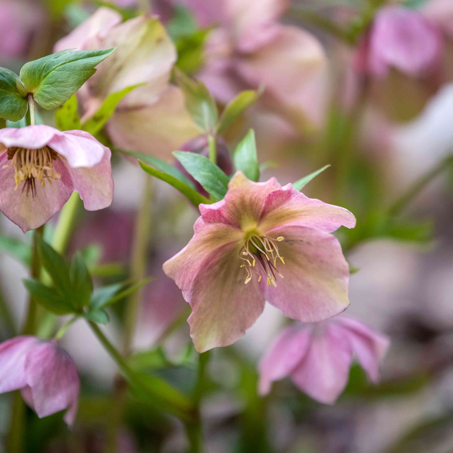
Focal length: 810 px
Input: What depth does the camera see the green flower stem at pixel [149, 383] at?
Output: 293 millimetres
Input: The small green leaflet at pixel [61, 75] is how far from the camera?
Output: 241 millimetres
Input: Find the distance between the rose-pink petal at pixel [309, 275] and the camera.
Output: 265 millimetres
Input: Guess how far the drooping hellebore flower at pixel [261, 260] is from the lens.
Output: 269 millimetres
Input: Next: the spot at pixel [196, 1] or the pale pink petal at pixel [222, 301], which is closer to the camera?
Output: the pale pink petal at pixel [222, 301]
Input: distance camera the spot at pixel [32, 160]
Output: 255 millimetres
